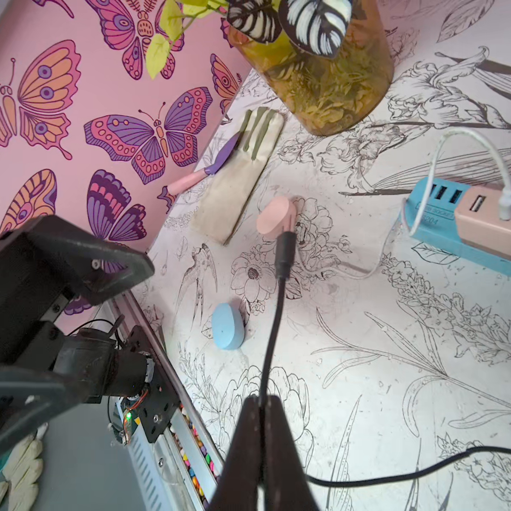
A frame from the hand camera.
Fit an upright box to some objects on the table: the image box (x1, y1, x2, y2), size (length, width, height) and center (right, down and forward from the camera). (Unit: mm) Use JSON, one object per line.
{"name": "light blue round object", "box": [212, 303, 244, 350], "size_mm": [54, 42, 25], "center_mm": [-33, 91, 388]}
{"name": "pink round plug", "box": [257, 196, 297, 239], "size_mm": [57, 38, 25], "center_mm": [35, -46, 401]}

